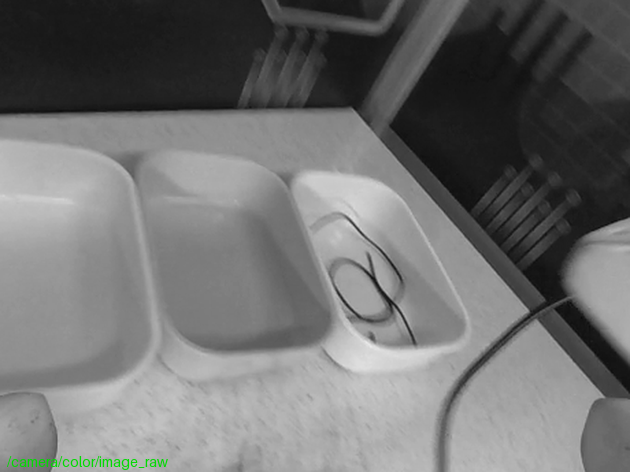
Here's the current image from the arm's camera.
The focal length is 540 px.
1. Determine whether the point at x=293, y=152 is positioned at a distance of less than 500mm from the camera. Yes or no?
no
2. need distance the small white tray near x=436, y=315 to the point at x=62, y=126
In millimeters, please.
470mm
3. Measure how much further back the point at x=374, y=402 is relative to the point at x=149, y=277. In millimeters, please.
95mm
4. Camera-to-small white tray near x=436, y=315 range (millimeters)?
596mm
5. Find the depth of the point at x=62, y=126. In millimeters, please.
594mm
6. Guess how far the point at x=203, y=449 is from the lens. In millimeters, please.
420mm
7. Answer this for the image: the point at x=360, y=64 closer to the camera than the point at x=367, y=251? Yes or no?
no
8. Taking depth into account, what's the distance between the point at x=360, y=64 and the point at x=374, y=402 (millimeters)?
551mm
